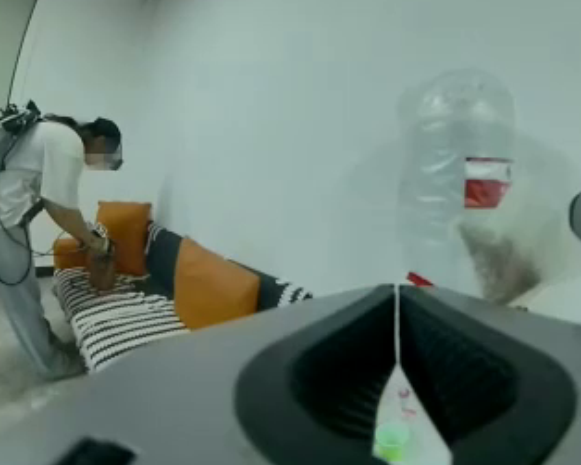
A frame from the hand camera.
Question: Check if the surface at <265, 184> is closer to camera than the surface at <184, 17>.
Answer: Yes

Question: What is the distance between the camera and the surface at <143, 163> (cm)?
Answer: 221

Question: Compared with the surface at <393, 273>, is the surface at <285, 160> closer to the camera?
Answer: No

Question: The surface at <282, 301> is how far from the surface at <271, 232> (cm)?
Answer: 28

Question: i need the depth for the surface at <271, 232>
Use cm.
Answer: 125

Question: What is the distance between the camera and the surface at <282, 301> (cm)?
Answer: 115

Question: How far apart are the surface at <143, 163> and the surface at <285, 160> in real space, point to point (cm)?
Answer: 157

